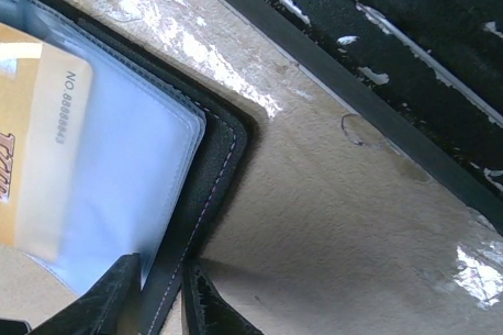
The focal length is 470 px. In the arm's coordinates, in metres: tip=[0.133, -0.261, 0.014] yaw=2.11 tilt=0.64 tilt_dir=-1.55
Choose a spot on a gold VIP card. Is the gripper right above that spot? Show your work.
Gold VIP card: pixel (6, 81)
Where the gripper would land: (161, 267)
Offset right in the image ≈ -0.050 m
Offset up in the image ≈ 0.052 m
Image right, in the arm's axes = (cos(yaw), sin(yaw)) = (cos(2.11), sin(2.11)) = (-0.513, 0.858)
Image up, in the arm's axes = (-sin(yaw), cos(yaw)) = (-0.858, -0.513)
Move = offset right * image right + offset up * image up = -0.050 * (-0.513, 0.858) + 0.052 * (-0.858, -0.513) = (-0.019, -0.070) m
Goal = tip + move = (0.133, -0.261) + (-0.019, -0.070) = (0.114, -0.331) m
Distance to move = sqrt((-0.019)^2 + (-0.070)^2) = 0.073 m
Lined up (within 0.02 m)? 0.073 >= 0.02, so no
